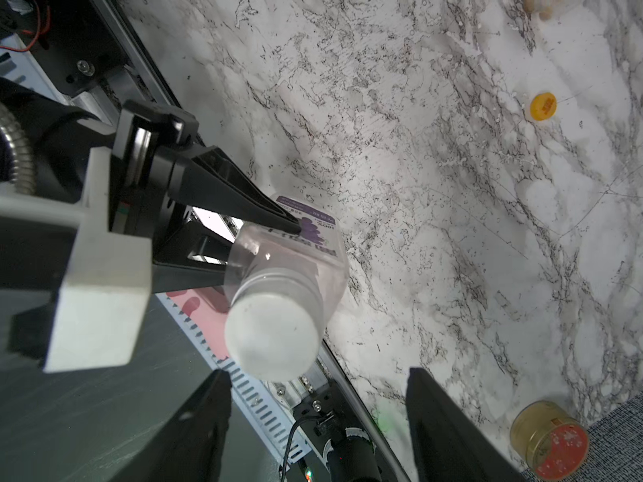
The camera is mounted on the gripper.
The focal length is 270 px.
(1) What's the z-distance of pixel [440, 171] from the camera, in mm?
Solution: 332 millimetres.
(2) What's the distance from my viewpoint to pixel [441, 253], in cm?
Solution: 35.5 centimetres.
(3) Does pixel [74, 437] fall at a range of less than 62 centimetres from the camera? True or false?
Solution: True.
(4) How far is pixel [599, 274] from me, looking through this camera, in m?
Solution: 0.399 metres.
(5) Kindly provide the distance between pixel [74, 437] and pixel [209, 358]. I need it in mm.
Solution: 185 millimetres.
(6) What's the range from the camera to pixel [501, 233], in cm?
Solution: 36.2 centimetres.
